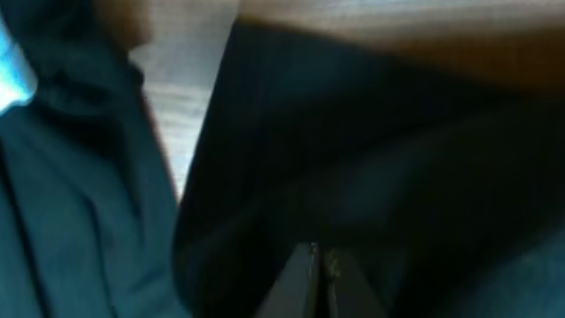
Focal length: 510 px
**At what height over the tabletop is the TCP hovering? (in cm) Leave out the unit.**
14.3

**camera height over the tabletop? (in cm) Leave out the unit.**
21.2

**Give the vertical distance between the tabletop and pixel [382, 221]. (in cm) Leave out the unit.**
2.0

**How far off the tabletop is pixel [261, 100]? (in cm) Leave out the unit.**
0.0

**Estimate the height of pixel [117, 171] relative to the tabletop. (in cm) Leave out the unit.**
1.6

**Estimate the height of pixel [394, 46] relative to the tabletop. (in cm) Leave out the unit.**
0.0

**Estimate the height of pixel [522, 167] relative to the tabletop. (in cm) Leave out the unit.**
1.9

